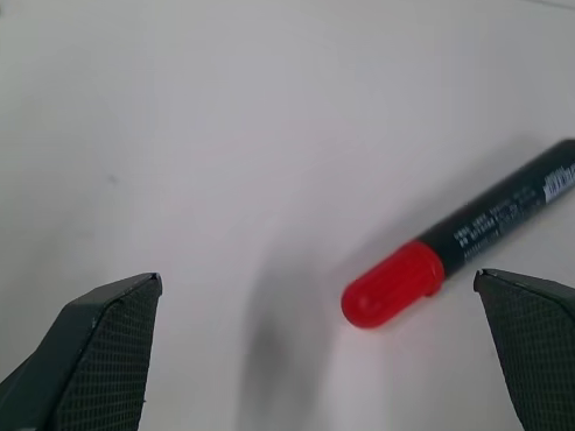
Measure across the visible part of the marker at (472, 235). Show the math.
True span ≈ 1.5 cm
Edges: (456, 210), (482, 250)
Apparent span = √((482 − 456)² + (250 − 210)²) = 48 px
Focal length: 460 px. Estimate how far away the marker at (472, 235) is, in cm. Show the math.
Distance from the camera = focal length × true span ÷ apparent span = 460 × 1.5 ÷ 48 = 14.4 cm
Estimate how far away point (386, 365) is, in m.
0.136
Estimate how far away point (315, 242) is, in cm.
15.7
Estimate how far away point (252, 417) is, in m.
0.125
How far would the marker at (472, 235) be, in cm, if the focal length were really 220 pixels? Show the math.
Distance from the camera = focal length × true span ÷ apparent span = 220 × 1.5 ÷ 48 = 6.9 cm
